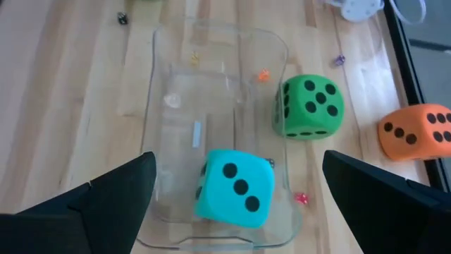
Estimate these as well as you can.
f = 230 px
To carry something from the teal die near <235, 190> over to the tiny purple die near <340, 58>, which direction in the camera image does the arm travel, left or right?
right
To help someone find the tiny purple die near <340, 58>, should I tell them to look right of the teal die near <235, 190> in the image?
yes
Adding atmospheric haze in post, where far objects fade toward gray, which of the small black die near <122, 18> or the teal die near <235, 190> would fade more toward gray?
the small black die
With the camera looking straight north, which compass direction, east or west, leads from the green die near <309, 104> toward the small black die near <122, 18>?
west
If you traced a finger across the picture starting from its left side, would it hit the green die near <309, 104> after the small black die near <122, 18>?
yes
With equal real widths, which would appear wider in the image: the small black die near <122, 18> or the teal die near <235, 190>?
the teal die
